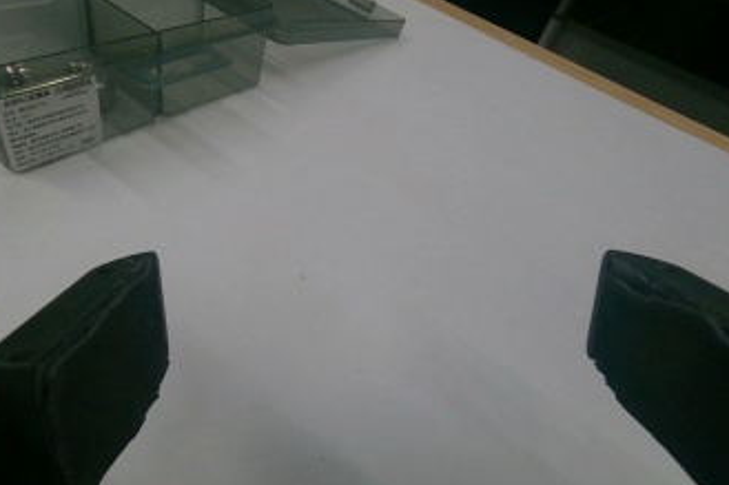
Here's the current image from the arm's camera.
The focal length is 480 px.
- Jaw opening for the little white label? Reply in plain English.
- The little white label is approximately 3.3 centimeters in width.
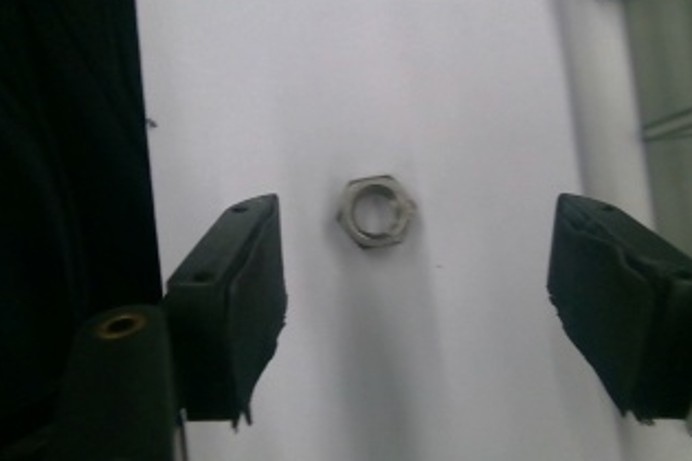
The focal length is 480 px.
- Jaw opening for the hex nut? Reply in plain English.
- The hex nut is approximately 2.2 centimeters in width.
